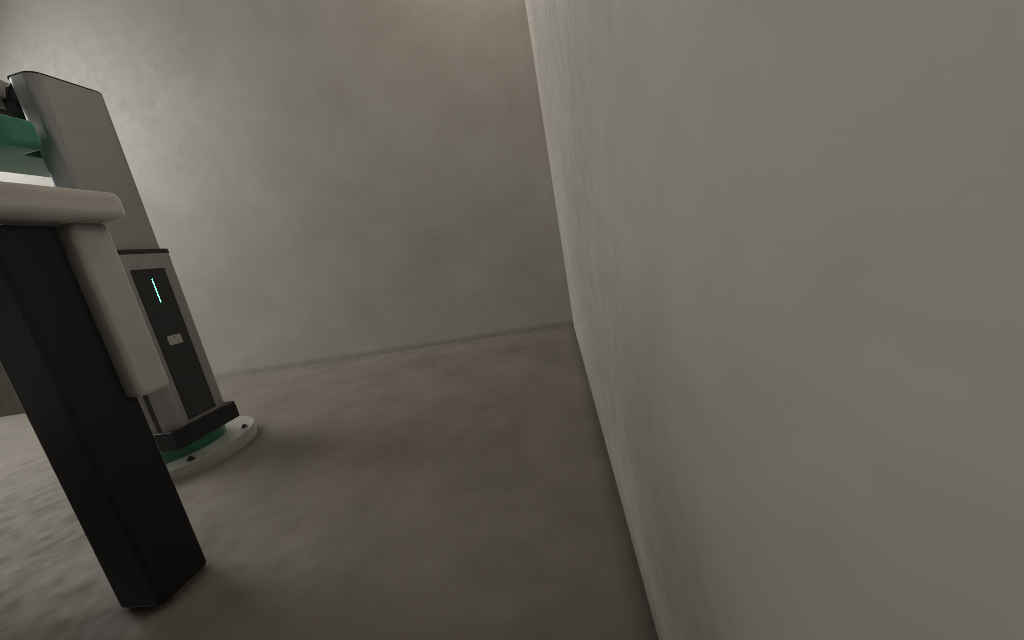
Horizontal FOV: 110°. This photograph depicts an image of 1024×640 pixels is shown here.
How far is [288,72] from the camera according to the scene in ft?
6.91

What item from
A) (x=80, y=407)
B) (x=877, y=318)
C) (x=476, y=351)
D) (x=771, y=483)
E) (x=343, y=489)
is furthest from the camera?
(x=476, y=351)

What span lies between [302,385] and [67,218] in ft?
5.21

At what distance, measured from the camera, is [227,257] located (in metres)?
2.40

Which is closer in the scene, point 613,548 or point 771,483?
point 771,483

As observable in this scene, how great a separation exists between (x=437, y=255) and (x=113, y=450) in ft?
5.72

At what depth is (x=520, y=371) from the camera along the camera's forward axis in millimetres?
1616

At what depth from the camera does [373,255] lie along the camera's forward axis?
2300 millimetres

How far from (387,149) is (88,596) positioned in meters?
2.12

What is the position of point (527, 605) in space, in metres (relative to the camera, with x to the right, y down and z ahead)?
(0.025, 0.452, 0.571)

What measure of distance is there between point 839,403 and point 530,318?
2201mm

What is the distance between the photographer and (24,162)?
1.09 metres

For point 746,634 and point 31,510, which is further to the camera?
point 31,510

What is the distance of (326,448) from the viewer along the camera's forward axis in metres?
1.23

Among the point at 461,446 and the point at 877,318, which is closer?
the point at 877,318

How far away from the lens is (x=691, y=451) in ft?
0.69

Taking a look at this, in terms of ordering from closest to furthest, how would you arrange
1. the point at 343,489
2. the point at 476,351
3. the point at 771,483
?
the point at 771,483, the point at 343,489, the point at 476,351

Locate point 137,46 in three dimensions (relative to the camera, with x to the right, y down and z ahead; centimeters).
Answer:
(-224.6, -164.0, 216.2)

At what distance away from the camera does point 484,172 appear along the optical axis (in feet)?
6.95

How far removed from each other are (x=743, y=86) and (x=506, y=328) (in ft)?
7.28

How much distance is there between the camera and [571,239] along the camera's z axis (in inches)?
41.97

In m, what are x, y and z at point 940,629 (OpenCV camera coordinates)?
(0.082, 0.059, 0.069)

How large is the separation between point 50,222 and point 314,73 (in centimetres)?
198.6
